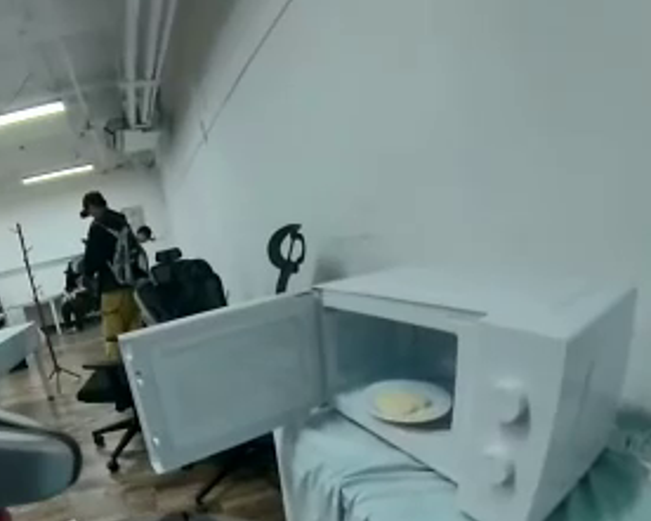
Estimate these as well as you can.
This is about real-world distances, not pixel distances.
the spot at (286, 76) ↔ the spot at (29, 444) distance:
1.8 m
the spot at (385, 123) z distance from camera:
1.2 m
which farther the spot at (62, 213) or the spot at (232, 17):
the spot at (62, 213)
larger camera distance the spot at (29, 444) or the spot at (286, 76):
the spot at (286, 76)
